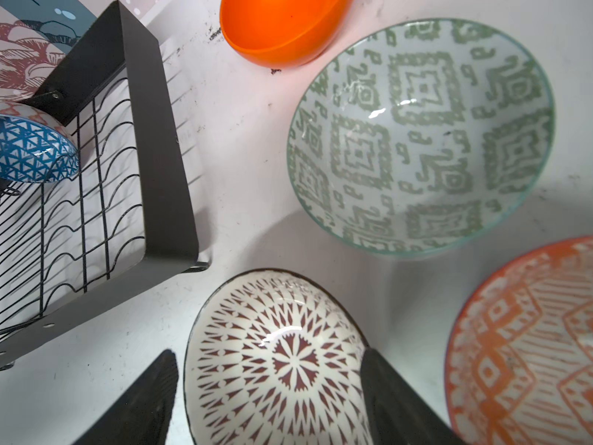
The remaining forward travel before the fingers are even with the red-orange bowl near (539, 347) is 2.1 cm.
Measured against the claw, the red-orange bowl near (539, 347) lies right.
Distance from the fingertips to the white lattice bowl near (262, 327): 8.8 cm.
To grasp the dish rack near (162, 154), the jaws have to slide left.
The dish rack near (162, 154) is at a depth of 21.7 cm.
